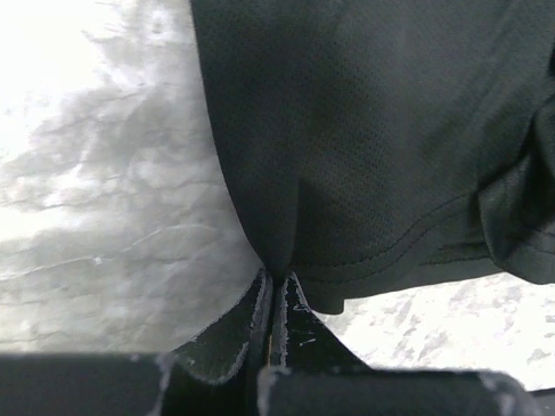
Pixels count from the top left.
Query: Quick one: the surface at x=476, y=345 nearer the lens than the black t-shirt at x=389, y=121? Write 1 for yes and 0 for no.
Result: 0
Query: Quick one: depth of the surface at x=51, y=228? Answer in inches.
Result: Roughly 4.7 in from the viewpoint.
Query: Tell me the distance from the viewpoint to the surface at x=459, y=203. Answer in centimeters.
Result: The surface at x=459, y=203 sits about 16.6 cm away.
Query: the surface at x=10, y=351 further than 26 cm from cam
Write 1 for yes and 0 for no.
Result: 0
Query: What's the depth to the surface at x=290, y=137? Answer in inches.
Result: Its depth is about 5.0 in.
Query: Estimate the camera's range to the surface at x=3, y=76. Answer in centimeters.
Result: Close to 10.2 cm.
